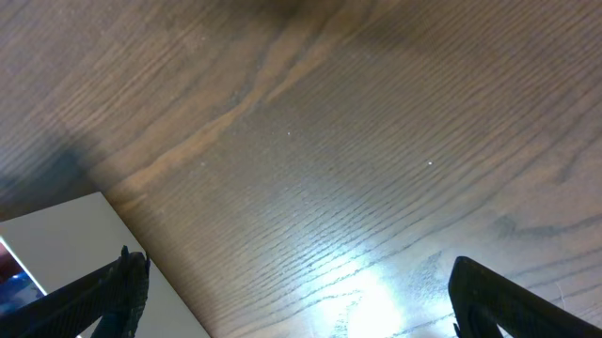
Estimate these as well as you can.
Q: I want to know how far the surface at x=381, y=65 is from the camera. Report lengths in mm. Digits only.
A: 230
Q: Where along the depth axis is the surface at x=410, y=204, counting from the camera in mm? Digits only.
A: 244
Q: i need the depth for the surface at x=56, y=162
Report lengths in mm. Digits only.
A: 287
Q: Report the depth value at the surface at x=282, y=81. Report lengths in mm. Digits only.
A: 243
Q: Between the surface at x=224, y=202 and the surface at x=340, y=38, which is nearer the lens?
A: surface at x=340, y=38
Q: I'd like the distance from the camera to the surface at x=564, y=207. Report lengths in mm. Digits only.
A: 228
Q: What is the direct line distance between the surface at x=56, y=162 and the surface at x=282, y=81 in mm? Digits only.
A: 230
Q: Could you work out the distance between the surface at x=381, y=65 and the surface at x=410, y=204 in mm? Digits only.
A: 111
